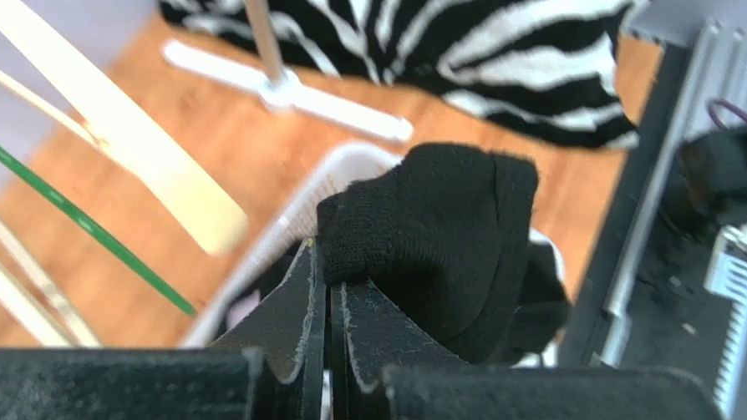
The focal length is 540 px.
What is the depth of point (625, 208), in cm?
64.4
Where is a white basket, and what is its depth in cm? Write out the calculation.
Location: (356, 162)
Endpoints: (198, 315), (375, 147)
Size in pixels = sqrt((375 - 198)^2 + (315 - 147)^2) = 244 px
Physical size: about 27.9 cm
Depth = focal length * physical size / size in pixels = 540 * 27.9 / 244 = 61.7 cm
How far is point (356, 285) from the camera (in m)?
0.108
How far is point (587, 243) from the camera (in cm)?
62.6
